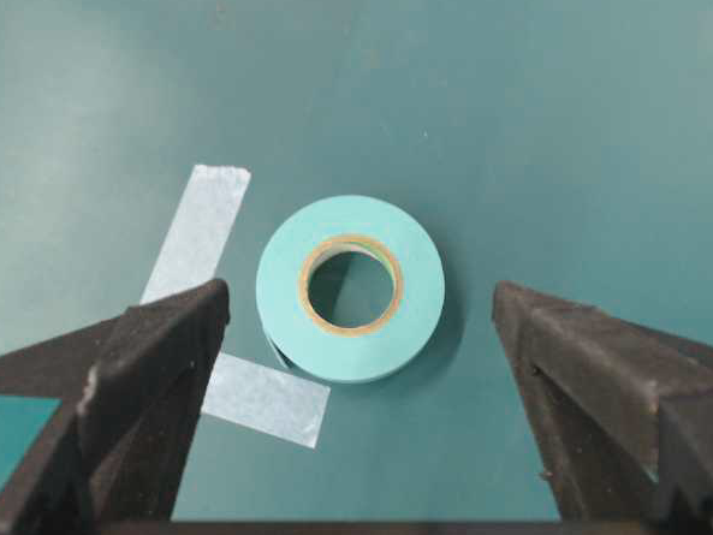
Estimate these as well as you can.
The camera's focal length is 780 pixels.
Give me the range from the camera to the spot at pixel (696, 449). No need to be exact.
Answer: I'd estimate 81 millimetres.
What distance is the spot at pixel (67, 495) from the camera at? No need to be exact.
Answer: Close to 86 millimetres.
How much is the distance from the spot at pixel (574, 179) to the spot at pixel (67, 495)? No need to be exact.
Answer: It's about 191 millimetres.
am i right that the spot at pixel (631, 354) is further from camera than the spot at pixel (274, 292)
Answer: No
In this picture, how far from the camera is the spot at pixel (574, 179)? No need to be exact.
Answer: It's roughly 241 millimetres from the lens.
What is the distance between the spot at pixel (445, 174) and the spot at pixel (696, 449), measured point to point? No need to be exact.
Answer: Somewhere around 168 millimetres.
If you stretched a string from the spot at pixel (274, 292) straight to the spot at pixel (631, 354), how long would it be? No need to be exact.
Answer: That's roughly 130 millimetres.
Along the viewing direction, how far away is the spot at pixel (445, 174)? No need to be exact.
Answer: The spot at pixel (445, 174) sits about 242 millimetres away.
